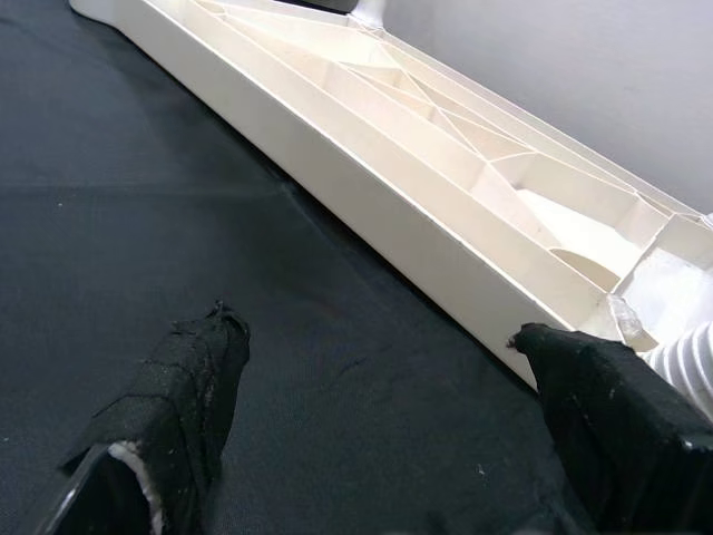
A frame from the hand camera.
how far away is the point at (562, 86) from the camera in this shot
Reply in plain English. Looking through the camera, the point at (562, 86) is about 610 millimeters away.
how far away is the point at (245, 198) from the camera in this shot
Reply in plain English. Looking through the camera, the point at (245, 198) is about 262 millimeters away.
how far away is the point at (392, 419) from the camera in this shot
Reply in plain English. Looking through the camera, the point at (392, 419) is about 179 millimeters away.
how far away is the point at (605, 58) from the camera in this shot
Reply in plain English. Looking through the camera, the point at (605, 58) is about 565 millimeters away.
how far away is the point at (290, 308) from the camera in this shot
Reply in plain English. Looking through the camera, the point at (290, 308) is about 207 millimeters away.
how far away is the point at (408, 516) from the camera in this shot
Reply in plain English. Looking through the camera, the point at (408, 516) is about 151 millimeters away.
